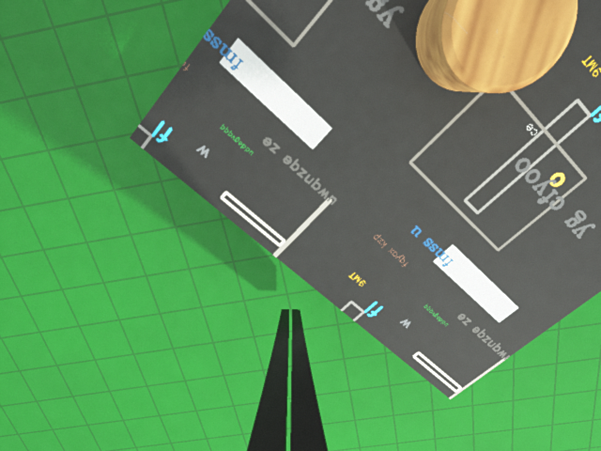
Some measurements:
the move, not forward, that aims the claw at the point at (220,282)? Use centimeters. Left 2.4 cm, up 0.7 cm.
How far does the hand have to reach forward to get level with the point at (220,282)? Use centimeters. 1.2 cm.
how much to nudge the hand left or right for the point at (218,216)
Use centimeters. Left 2.3 cm.
